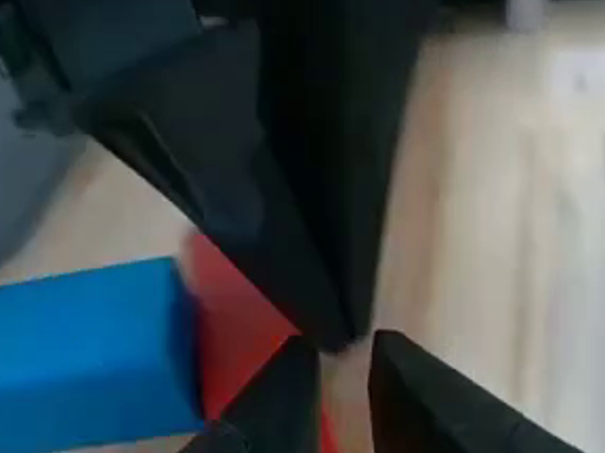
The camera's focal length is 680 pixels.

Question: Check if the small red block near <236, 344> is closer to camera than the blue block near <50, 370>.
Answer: no

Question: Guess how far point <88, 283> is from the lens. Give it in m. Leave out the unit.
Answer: 0.15

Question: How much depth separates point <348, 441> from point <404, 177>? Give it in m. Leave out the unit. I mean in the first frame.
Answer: 0.06

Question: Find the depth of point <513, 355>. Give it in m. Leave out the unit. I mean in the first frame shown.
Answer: 0.15

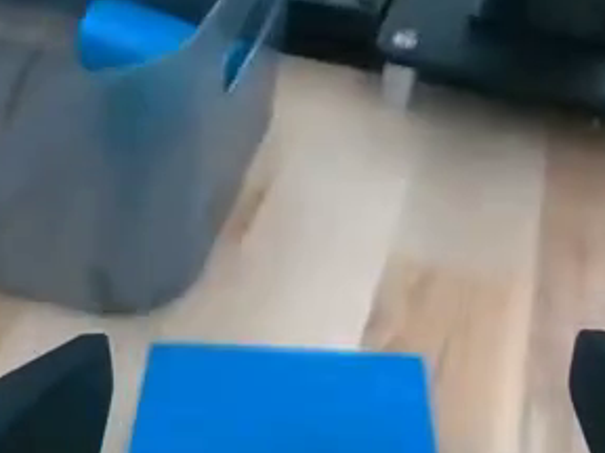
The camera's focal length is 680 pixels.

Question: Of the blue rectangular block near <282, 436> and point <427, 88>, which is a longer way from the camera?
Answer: point <427, 88>

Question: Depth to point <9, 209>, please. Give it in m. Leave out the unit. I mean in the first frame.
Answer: 0.20

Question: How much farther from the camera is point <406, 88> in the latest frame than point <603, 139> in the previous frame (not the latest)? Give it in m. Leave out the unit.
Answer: 0.06

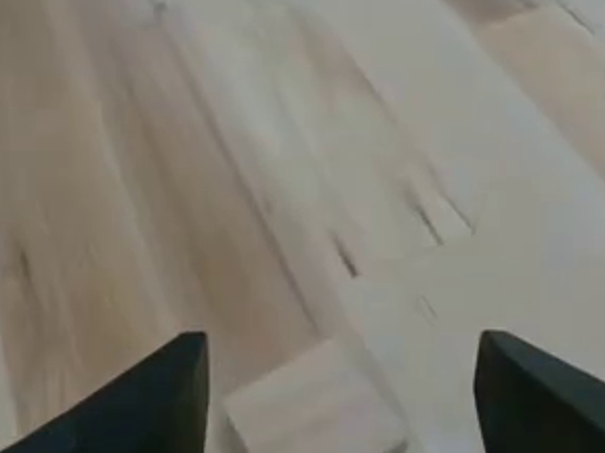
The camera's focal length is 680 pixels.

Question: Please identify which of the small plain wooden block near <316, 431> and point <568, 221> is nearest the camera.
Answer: small plain wooden block near <316, 431>

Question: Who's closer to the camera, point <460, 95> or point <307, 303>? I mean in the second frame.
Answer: point <307, 303>

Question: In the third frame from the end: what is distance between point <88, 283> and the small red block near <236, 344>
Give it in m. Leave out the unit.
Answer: 0.04

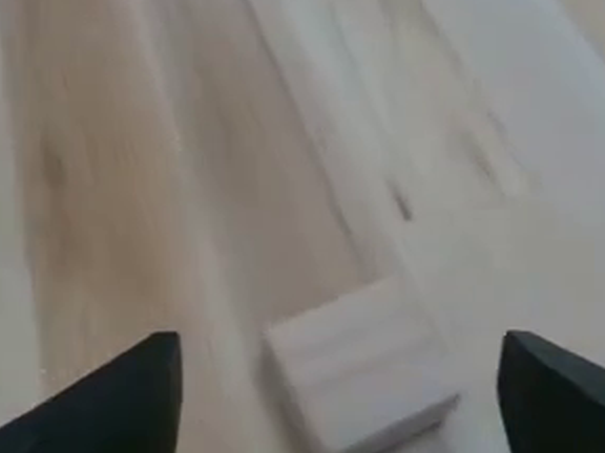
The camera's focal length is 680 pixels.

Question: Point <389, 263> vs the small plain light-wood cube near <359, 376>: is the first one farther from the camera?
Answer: yes

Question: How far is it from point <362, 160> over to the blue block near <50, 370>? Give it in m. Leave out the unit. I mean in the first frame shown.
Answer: 0.08

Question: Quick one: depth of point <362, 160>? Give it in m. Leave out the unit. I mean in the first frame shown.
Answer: 0.13

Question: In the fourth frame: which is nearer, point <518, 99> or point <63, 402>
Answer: point <63, 402>

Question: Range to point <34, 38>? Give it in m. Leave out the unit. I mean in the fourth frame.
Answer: 0.21

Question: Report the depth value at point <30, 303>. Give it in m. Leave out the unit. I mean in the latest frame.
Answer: 0.16

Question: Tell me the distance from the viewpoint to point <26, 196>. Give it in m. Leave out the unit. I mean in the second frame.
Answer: 0.16

